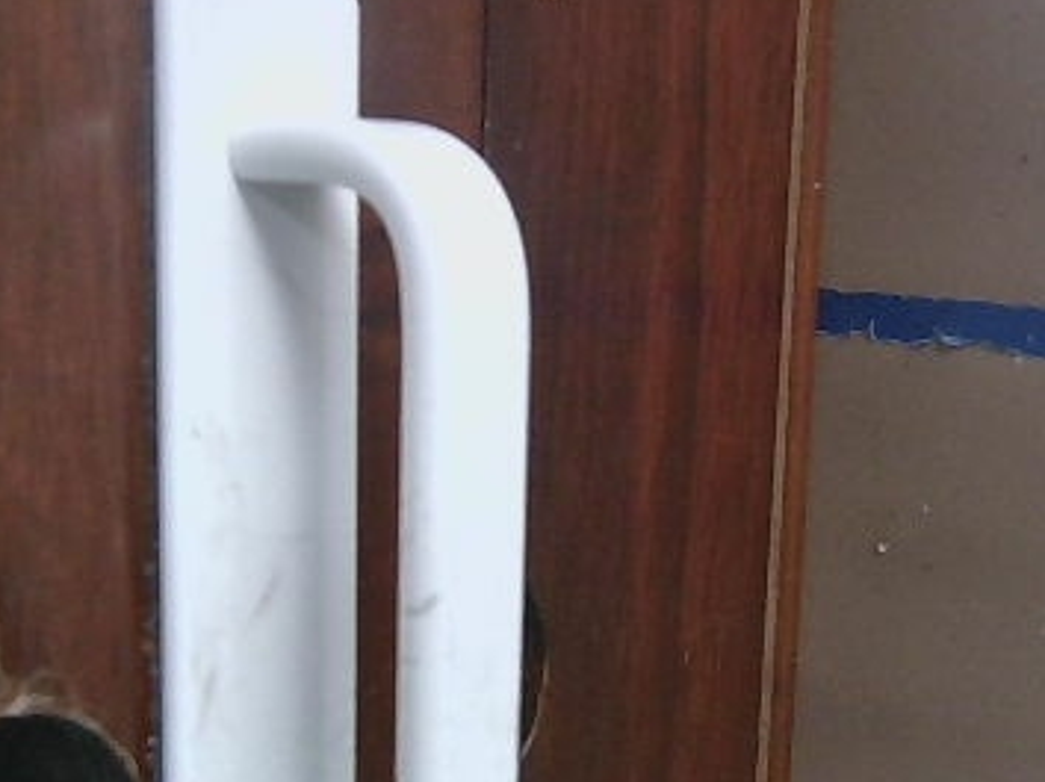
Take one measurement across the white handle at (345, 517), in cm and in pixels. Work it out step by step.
Actual span ≈ 3.9 cm
Edges: (163, 517), (521, 517)
Apparent span = 521 − 163 = 358 px
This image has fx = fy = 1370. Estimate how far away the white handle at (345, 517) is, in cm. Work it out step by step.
Distance from the camera = focal length × actual span / apparent span = 1370 × 3.9 / 358 = 14.9 cm
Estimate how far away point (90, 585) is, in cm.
14.4
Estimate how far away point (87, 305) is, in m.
0.139
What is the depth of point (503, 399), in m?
0.141
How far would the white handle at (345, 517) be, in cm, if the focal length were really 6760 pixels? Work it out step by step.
Distance from the camera = focal length × actual span / apparent span = 6760 × 3.9 / 358 = 73.6 cm
